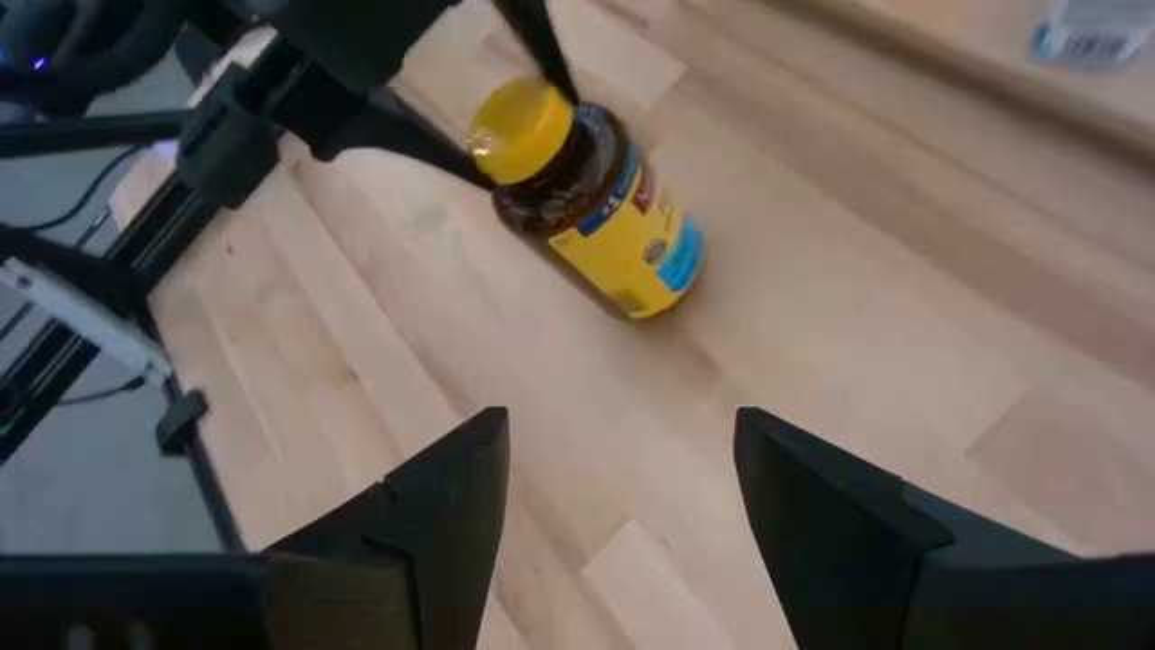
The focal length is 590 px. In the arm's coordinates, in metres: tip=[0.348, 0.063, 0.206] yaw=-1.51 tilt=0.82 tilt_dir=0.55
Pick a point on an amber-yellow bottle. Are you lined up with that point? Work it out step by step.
Amber-yellow bottle: at (580, 195)
Spot straight below the gripper: (787, 496)
Offset right in the picture: about -0.058 m
Offset up in the picture: about 0.121 m
Picture right, in the arm's axes = (cos(yaw), sin(yaw)) = (cos(-1.51), sin(-1.51)) = (0.061, -0.998)
Picture up, in the arm's axes = (-sin(yaw), cos(yaw)) = (0.998, 0.061)
Move = offset right * picture right + offset up * picture up = -0.058 * (0.061, -0.998) + 0.121 * (0.998, 0.061) = (0.117, 0.065) m
Goal = tip + move = (0.348, 0.063) + (0.117, 0.065) = (0.465, 0.128) m
Distance to move = sqrt(0.117^2 + 0.065^2) = 0.134 m
Lined up (within 0.02 m)? 0.134 >= 0.02, so no
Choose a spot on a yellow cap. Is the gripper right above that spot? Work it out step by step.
Yellow cap: at (524, 118)
Spot straight below the gripper: (787, 496)
Offset right in the picture: about -0.068 m
Offset up in the picture: about 0.143 m
Picture right, in the arm's axes = (cos(yaw), sin(yaw)) = (cos(-1.51), sin(-1.51)) = (0.061, -0.998)
Picture up, in the arm's axes = (-sin(yaw), cos(yaw)) = (0.998, 0.061)
Move = offset right * picture right + offset up * picture up = -0.068 * (0.061, -0.998) + 0.143 * (0.998, 0.061) = (0.139, 0.077) m
Goal = tip + move = (0.348, 0.063) + (0.139, 0.077) = (0.487, 0.140) m
Distance to move = sqrt(0.139^2 + 0.077^2) = 0.159 m
Lined up (within 0.02 m)? 0.159 >= 0.02, so no
